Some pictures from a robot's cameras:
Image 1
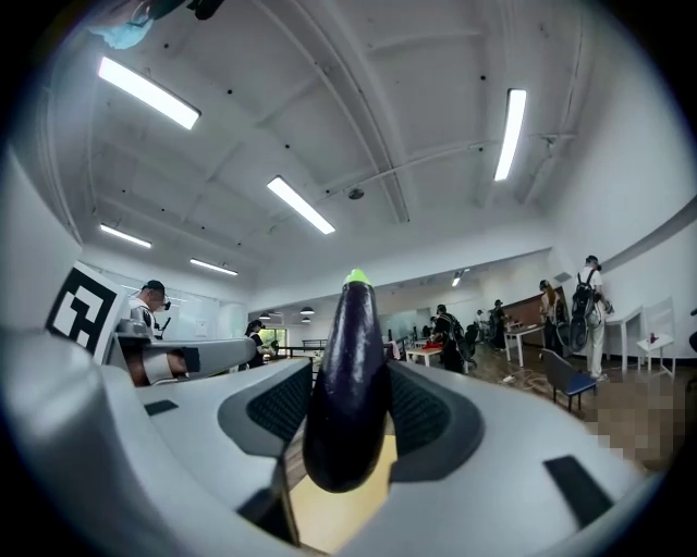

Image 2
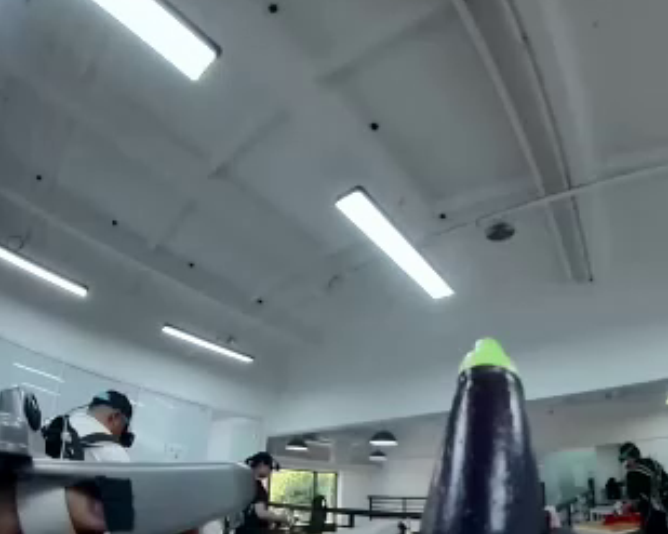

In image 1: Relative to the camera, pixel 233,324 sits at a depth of 16.0ft.
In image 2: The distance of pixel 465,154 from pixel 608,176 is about 4.0ft.
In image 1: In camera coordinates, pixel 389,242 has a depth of 11.7ft.
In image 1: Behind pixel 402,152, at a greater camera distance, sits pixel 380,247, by 5.6ft.
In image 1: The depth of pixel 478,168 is 7.0ft.
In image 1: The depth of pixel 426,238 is 10.6ft.
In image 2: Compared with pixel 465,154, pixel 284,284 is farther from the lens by 7.0ft.
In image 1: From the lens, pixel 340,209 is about 10.9ft away.
